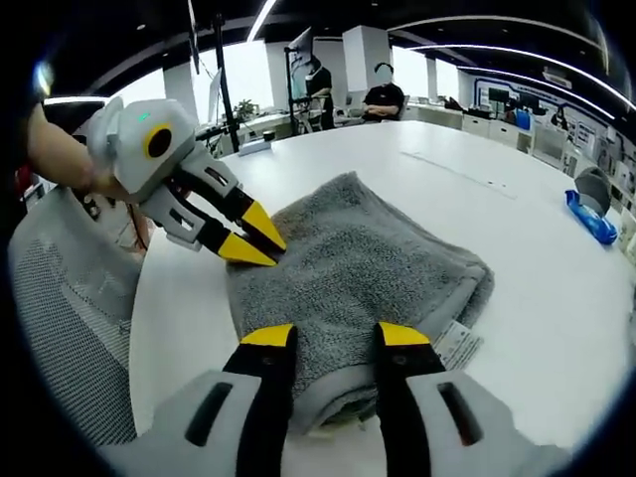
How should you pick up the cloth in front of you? Pinch an edge or corner, then lift gently.
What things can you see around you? I can see a cloth on a table, gripper fingers with yellow tips, a mesh chair, a blue item at the table's edge, and people in an office.
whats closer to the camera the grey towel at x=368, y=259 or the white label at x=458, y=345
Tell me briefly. That would be the white label.
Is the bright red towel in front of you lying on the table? The towel is lying on the table, but it's grey, not red.
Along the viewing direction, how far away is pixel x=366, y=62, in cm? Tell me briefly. Its depth is about 314.1 centimeters.
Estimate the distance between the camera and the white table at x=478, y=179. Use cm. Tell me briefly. The depth is 32.5 centimeters.
